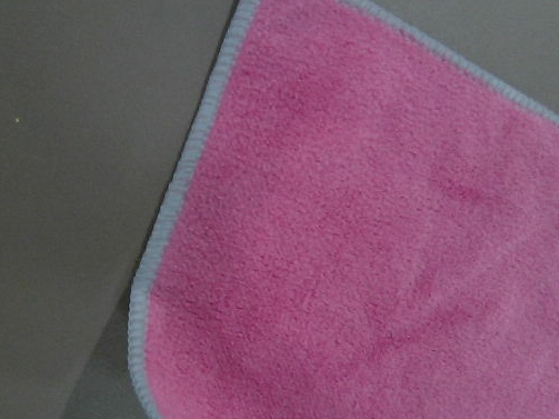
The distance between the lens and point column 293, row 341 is 0.199 meters.
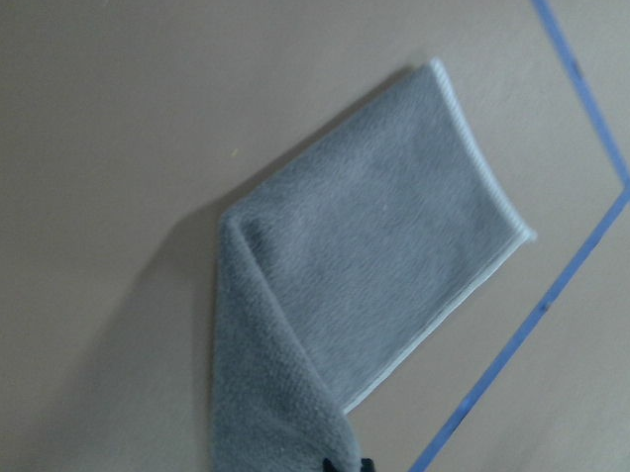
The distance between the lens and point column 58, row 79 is 0.180 meters.
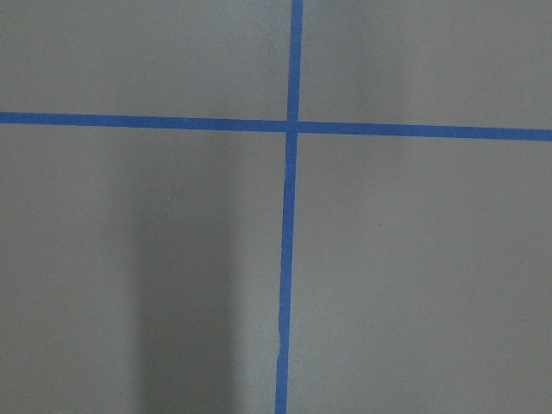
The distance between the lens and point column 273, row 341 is 0.363 meters.
